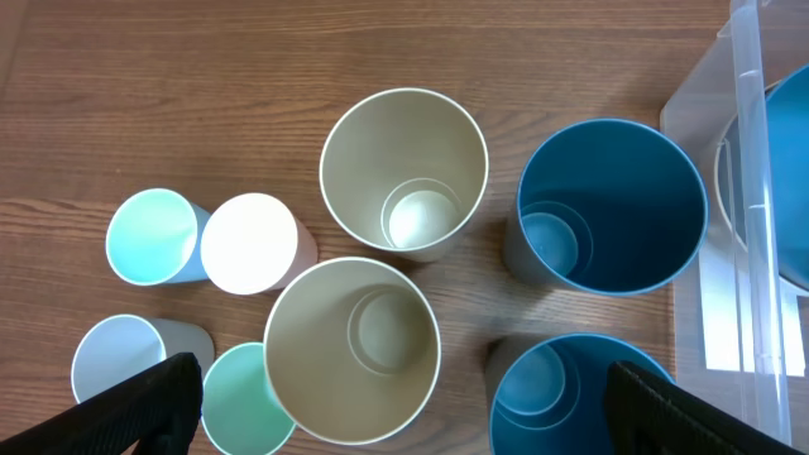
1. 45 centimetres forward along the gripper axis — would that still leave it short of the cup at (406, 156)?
no
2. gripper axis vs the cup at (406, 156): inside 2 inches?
yes
